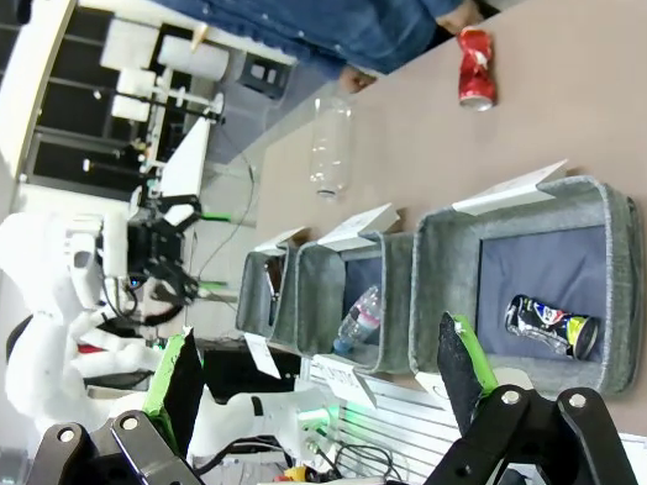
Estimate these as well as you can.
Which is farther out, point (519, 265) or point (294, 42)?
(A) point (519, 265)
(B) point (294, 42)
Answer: (B)
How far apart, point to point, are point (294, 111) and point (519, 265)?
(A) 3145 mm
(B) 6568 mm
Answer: (A)
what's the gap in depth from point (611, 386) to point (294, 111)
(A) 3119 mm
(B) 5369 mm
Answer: (A)
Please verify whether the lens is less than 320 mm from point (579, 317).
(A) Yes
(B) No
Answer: (B)
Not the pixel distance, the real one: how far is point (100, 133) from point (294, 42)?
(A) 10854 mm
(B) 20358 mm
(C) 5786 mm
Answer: (C)
